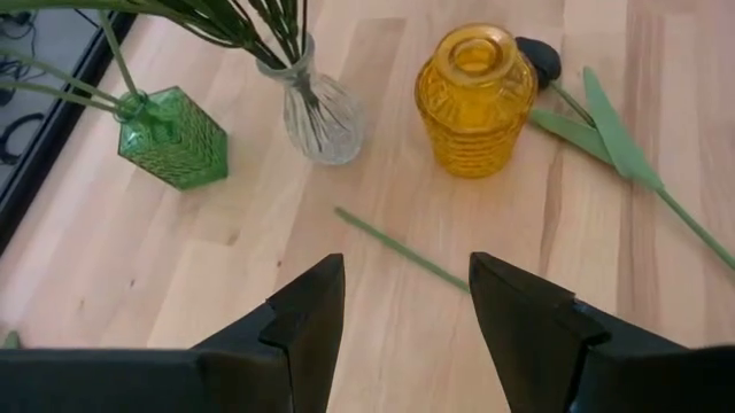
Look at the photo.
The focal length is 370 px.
- If the image centre were the origin and the x-axis pointed right, would the green vase's x value be negative or positive? Answer in JSON.
- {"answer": "negative"}
- Which side should I shove the green vase from, right or left, so it slides out of the frame across the closer side edge? Answer in JSON.
- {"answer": "right"}
